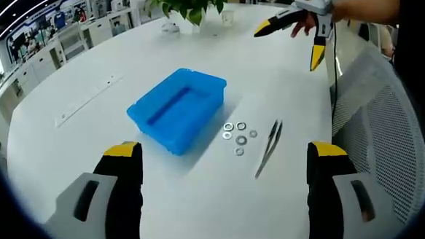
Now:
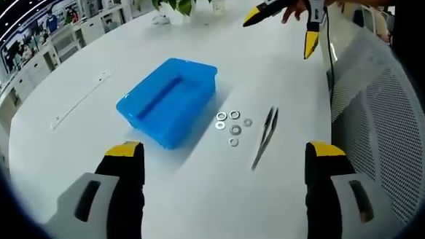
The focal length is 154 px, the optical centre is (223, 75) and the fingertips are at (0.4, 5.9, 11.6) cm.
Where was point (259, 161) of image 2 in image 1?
[262, 170]
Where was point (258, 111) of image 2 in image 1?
[263, 123]
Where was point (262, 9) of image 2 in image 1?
[273, 22]
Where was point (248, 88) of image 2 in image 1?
[255, 101]
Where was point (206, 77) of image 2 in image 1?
[215, 89]
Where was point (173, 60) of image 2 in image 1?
[183, 70]
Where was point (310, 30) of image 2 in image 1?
[316, 44]
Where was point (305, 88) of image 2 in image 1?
[309, 101]
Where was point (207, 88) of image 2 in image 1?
[215, 99]
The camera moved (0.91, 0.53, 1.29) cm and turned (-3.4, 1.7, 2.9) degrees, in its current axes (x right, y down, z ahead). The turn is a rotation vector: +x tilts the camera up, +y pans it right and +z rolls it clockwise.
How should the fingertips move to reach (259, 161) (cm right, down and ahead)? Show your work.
Match in image 1: (262, 170)
Lens distortion: too large to triangulate
Depth by eye ≈ 18.9 cm
Right of the camera ≈ 5.1 cm
Down from the camera ≈ 12.2 cm
Offset = (right, down, depth) - fingertips = (5.1, 12.2, 18.9) - (0.4, 5.9, 11.6) = (4.7, 6.3, 7.3) cm
Would the fingertips close on that exact spot? no
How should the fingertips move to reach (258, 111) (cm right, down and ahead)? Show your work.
Match in image 1: (263, 123)
Lens distortion: small
Corrected for the turn = (263, 123) rotated by (3.4, -1.7, -2.9) degrees = (260, 111)
Disparity in x = 260 - 258 = 2 px, too small to triangulate
Depth by eye ≈ 26.5 cm
Right of the camera ≈ 6.2 cm
Down from the camera ≈ 6.3 cm
Offset = (right, down, depth) - fingertips = (6.2, 6.3, 26.5) - (0.4, 5.9, 11.6) = (5.8, 0.4, 14.9) cm
Would the fingertips close on that exact spot? no
